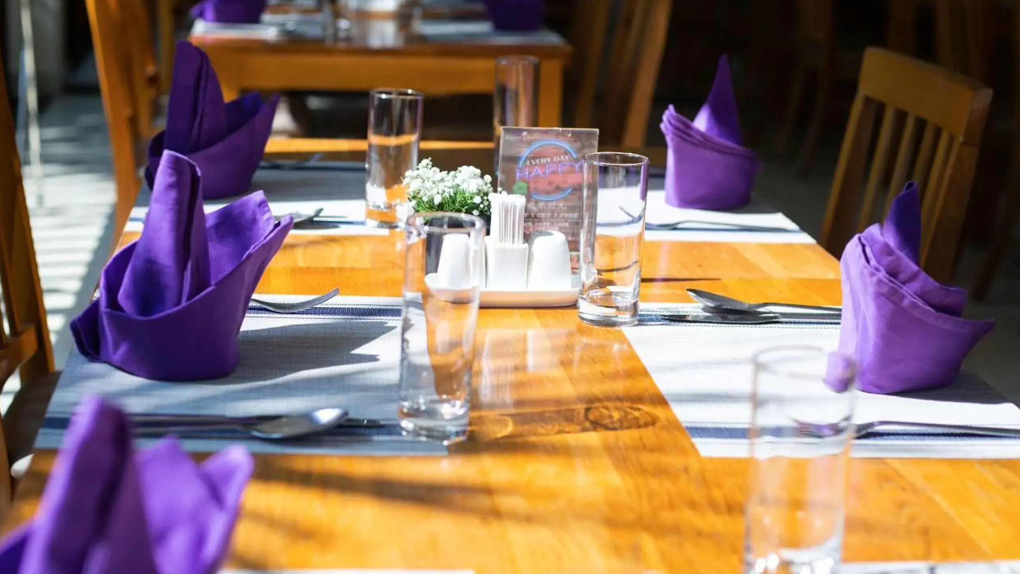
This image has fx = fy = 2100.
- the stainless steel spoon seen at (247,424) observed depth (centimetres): 158.7
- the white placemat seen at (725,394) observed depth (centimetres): 170.7
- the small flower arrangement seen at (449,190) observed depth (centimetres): 200.1
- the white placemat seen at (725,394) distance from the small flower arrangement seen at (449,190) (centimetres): 41.4
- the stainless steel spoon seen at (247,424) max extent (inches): 6.4
